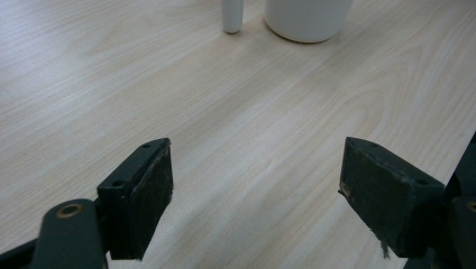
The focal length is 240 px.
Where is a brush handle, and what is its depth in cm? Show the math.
Location: (231, 20)
Edge pixels: (222, 16), (241, 16)
Apparent span = 241 - 222 = 19 px
Real span: about 1.6 cm
Depth = focal length * real span / apparent span = 240 * 1.6 / 19 = 20.2 cm
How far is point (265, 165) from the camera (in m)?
0.144
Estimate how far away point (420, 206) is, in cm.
6.3
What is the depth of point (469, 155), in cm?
15.4
